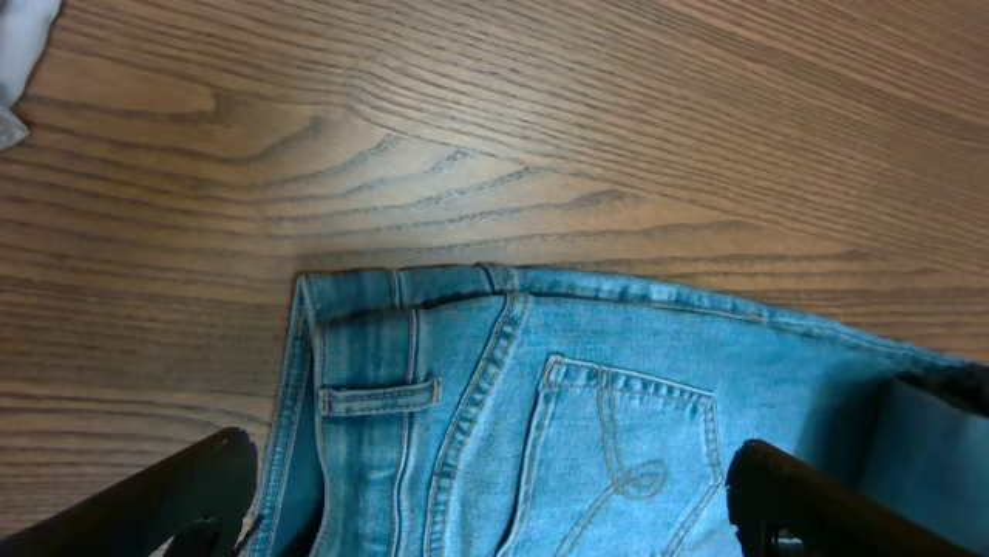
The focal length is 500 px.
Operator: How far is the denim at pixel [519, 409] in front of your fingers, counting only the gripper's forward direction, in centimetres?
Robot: Looks like 11.1 centimetres.
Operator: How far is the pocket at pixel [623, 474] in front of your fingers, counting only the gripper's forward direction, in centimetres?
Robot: Looks like 12.6 centimetres.
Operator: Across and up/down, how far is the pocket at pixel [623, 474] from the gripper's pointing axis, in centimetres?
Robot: It's 6.9 centimetres to the right and 14.1 centimetres down in the gripper's frame.
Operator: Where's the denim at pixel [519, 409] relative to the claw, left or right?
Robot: Pretty sure it's right.
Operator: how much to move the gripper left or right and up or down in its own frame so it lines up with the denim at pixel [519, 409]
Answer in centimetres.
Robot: The alignment correction needed for the denim at pixel [519, 409] in gripper coordinates is 1.1 centimetres to the right and 8.3 centimetres down.
